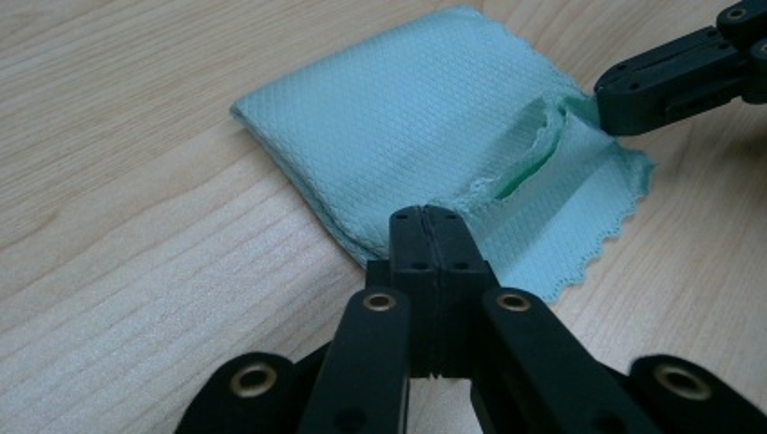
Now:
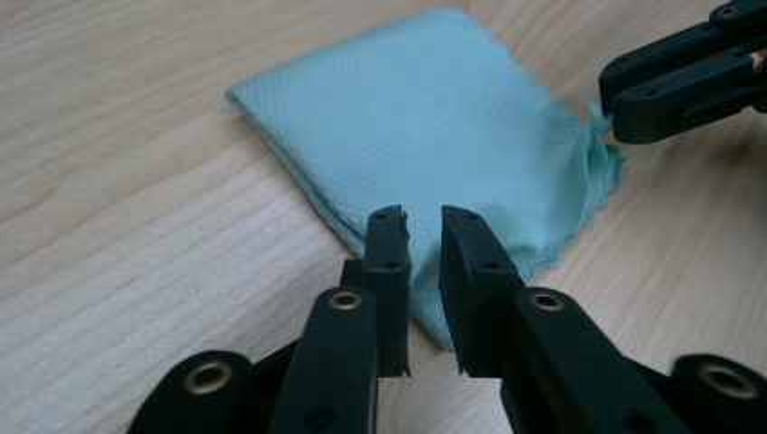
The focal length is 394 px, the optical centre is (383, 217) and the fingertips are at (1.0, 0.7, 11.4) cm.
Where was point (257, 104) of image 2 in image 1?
[260, 117]
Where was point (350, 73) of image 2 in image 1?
[356, 79]
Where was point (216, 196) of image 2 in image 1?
[222, 215]
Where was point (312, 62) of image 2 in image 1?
[316, 70]
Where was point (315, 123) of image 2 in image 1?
[324, 135]
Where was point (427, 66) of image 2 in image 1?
[442, 69]
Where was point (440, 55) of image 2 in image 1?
[455, 57]
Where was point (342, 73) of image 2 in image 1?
[349, 80]
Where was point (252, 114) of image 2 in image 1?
[255, 128]
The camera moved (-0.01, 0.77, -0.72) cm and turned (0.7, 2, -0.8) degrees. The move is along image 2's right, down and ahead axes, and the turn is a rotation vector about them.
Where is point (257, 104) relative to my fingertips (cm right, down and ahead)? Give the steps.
In image 1: (260, 117)
Lens distortion: small
Without the rotation = (260, 117) rotated by (-0.7, -2, 0.8) degrees = (247, 119)
Disparity in y = 119 − 104 = 15 px
Pixels from centre = 119 − 217 = -98 px
Depth = (focal length × move down − pixels from centre × move ahead) ÷ disparity = (394 × 0.77 − (-98) × (-0.72)) ÷ 15 = (303.38 − 70.56) ÷ 15 = 232.82 ÷ 15 = 15.5 cm
Right of the camera = (x − centre x) × depth ÷ focal length = (257 − 383) × 15.5 ÷ 394 = -5.0 cm
Down from the camera = (y − centre y) × depth ÷ focal length = (104 − 217) × 15.5 ÷ 394 = -4.4 cm
Offset = (right, down, depth) − fingertips = (-5.0, -4.4, 15.5) − (1.0, 0.7, 11.4) = (-6.0, -5.1, 4.1) cm
Would closing now pinch that exact spot? no
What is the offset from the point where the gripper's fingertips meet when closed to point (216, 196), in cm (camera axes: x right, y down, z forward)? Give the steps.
In image 1: (222, 215)
Lens distortion: small
Without the rotation = (222, 215) rotated by (-0.7, -2, 0.8) degrees = (206, 217)
Disparity in y = 217 − 196 = 21 px
Pixels from centre = 217 − 217 = 0 px
Depth = (focal length × move down − pixels from centre × move ahead) ÷ disparity = (394 × 0.77 − 0 × (-0.72)) ÷ 21 = (303.38 − 0) ÷ 21 = 303.38 ÷ 21 = 14.4 cm
Right of the camera = (x − centre x) × depth ÷ focal length = (216 − 383) × 14.4 ÷ 394 = -6.1 cm
Down from the camera = (y − centre y) × depth ÷ focal length = (196 − 217) × 14.4 ÷ 394 = -0.8 cm
Offset = (right, down, depth) − fingertips = (-6.1, -0.8, 14.4) − (1.0, 0.7, 11.4) = (-7.1, -1.5, 3.0) cm
Would closing now pinch that exact spot? no
